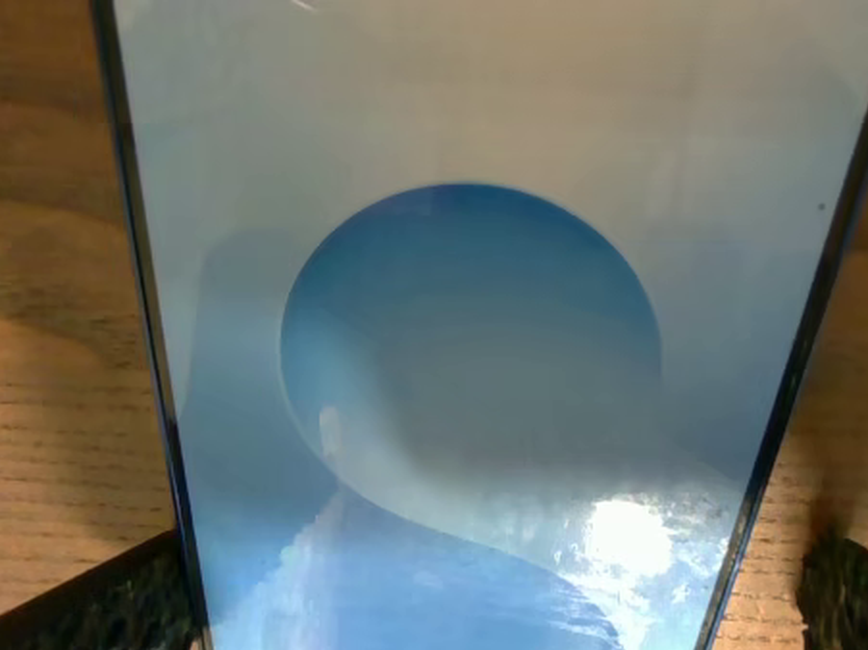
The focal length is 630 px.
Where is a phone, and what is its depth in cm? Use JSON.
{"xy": [493, 204], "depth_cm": 7.3}
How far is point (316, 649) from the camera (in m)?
0.105
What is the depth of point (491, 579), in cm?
9.7
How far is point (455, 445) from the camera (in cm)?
8.7
